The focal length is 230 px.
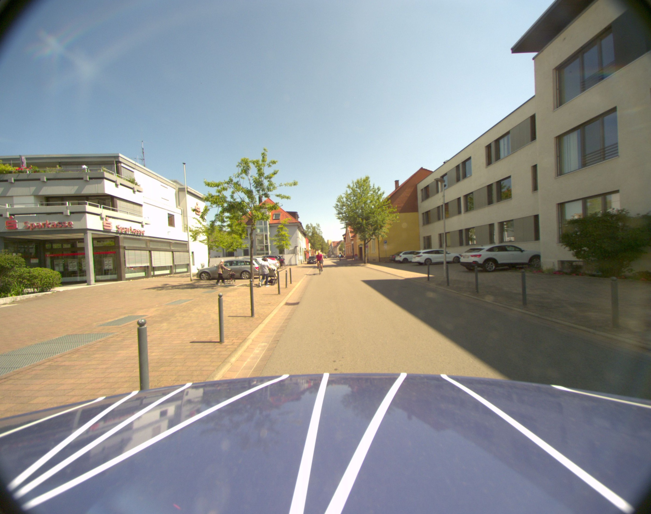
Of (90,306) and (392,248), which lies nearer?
(90,306)

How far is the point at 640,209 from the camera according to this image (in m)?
8.28

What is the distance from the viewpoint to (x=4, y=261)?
9692 mm

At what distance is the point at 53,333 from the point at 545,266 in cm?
1911

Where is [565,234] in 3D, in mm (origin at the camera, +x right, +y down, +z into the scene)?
(9433, -977, 9019)

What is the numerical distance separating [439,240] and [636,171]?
1952 cm

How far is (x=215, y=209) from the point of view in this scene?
40.8ft

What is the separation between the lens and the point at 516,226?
656 inches

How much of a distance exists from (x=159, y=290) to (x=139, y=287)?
98.3 inches

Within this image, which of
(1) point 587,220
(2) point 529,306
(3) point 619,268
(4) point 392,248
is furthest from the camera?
(4) point 392,248

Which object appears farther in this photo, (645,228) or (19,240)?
(19,240)

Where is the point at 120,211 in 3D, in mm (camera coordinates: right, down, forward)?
(-14750, -3419, 16370)

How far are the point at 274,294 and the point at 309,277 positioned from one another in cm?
744

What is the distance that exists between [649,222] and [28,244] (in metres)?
32.1

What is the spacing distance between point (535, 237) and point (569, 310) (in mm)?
12802

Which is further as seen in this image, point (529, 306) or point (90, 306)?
point (90, 306)

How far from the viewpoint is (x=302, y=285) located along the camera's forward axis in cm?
1324

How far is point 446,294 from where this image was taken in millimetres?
8555

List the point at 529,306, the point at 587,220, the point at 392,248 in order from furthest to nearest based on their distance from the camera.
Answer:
the point at 392,248 > the point at 587,220 > the point at 529,306

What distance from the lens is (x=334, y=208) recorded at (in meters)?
32.7

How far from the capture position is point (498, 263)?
13.0 m

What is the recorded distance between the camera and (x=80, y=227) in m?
13.8

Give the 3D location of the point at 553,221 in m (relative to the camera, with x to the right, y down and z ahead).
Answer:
(11.31, -1.91, 11.40)
